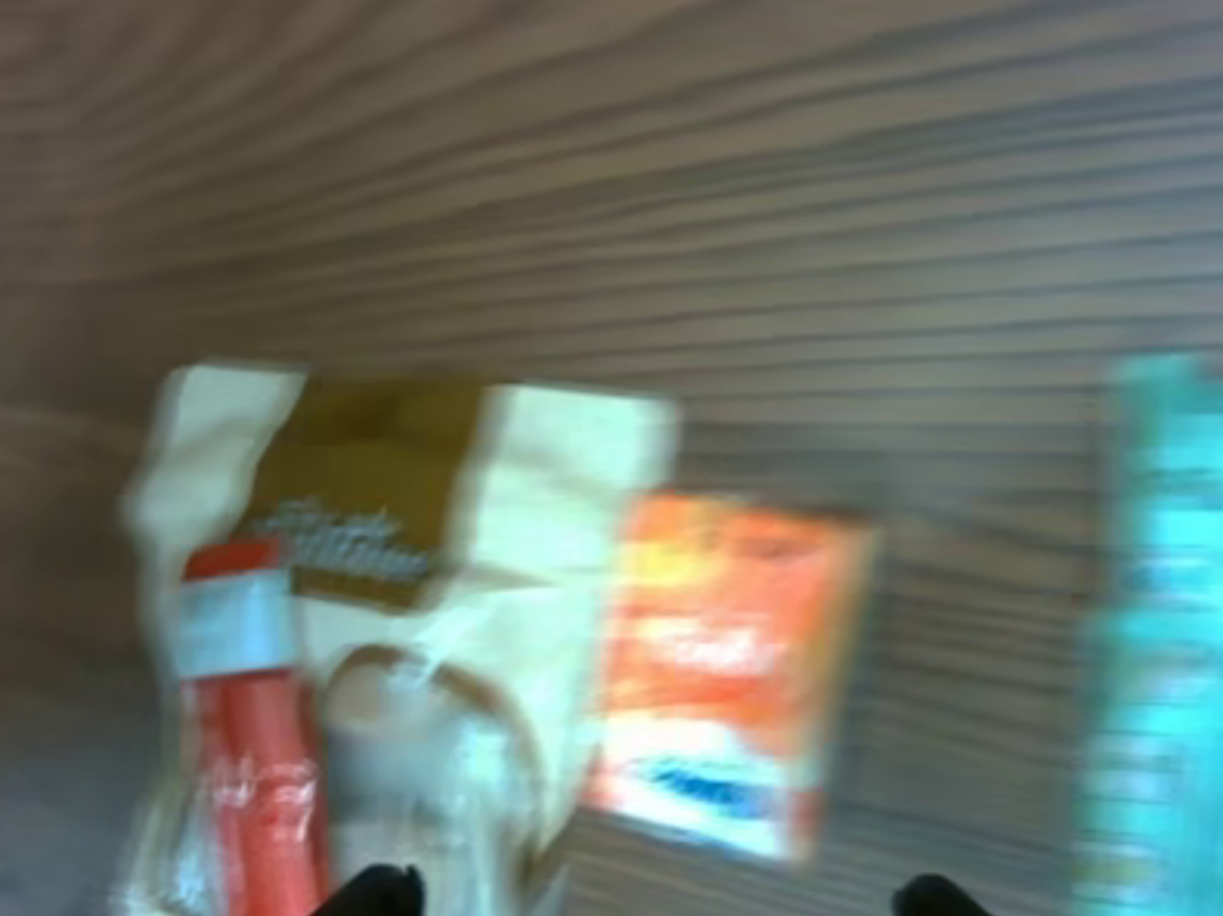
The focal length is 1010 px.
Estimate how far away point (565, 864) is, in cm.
26.5
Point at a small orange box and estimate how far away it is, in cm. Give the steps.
Position in the image: (732, 623)
Endpoints: (691, 838), (757, 510)
Apparent size = √((757 − 691)² + (838 − 510)²) = 335 px
Real size ≈ 7.4 cm
Distance = focal length × real size / apparent size = 1010 × 7.4 / 335 = 22.3 cm
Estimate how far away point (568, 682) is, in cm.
24.8
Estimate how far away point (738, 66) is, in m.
0.232
